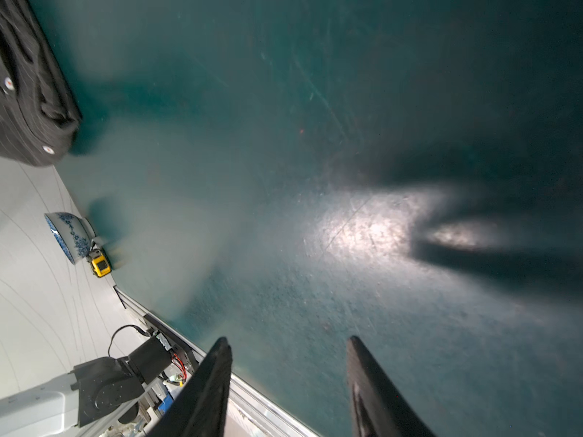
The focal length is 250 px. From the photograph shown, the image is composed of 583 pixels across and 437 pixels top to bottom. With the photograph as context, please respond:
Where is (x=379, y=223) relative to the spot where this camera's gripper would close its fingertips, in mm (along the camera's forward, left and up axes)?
(19, -45, 46)

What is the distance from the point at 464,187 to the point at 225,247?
171mm

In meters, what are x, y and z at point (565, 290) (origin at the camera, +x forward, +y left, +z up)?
(0.085, -0.090, -0.022)

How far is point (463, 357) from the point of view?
0.117 meters

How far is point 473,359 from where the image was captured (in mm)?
114

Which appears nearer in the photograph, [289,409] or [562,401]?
[562,401]

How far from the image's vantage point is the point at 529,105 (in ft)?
0.236

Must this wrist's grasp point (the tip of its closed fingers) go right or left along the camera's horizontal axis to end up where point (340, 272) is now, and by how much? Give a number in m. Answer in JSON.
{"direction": "right", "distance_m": 0.032}

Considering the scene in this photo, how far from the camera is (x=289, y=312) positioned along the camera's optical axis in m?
0.188

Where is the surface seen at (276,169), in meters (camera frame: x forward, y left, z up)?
(0.139, 0.008, 0.026)

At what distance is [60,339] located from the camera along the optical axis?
59.2 cm

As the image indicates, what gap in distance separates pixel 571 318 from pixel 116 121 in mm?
340

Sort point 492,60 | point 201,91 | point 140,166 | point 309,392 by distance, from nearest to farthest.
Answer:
point 492,60 < point 201,91 < point 309,392 < point 140,166

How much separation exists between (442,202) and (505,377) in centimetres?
7.7

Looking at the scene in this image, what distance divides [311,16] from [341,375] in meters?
0.201

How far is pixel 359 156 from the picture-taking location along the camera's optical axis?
10.7cm

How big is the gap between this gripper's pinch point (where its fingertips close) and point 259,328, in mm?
143

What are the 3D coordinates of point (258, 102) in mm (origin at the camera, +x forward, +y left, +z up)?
(128, 17, 58)

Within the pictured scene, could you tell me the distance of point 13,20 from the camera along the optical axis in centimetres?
25.9

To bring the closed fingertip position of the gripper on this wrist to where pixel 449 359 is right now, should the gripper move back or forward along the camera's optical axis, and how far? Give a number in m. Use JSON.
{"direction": "forward", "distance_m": 0.026}

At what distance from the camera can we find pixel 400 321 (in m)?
0.130

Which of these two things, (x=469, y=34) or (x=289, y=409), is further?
(x=289, y=409)

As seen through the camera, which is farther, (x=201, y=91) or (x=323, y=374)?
(x=323, y=374)

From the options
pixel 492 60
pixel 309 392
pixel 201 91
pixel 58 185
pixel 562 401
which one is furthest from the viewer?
pixel 58 185

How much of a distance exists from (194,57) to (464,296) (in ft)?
0.595

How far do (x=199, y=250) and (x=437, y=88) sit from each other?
226 millimetres

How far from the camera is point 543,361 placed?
0.321 ft
